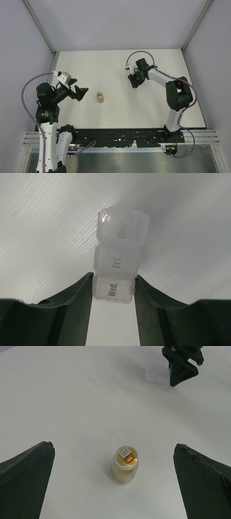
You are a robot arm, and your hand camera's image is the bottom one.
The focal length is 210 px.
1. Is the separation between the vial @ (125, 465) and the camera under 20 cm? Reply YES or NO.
NO
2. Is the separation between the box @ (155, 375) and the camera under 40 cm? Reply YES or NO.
NO
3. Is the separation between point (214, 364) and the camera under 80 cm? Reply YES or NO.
YES
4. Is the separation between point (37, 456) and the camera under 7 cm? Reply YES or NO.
NO
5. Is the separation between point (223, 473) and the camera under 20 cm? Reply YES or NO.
YES
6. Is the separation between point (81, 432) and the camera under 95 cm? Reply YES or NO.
YES
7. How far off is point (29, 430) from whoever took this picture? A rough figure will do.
47 cm
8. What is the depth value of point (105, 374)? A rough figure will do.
56 cm
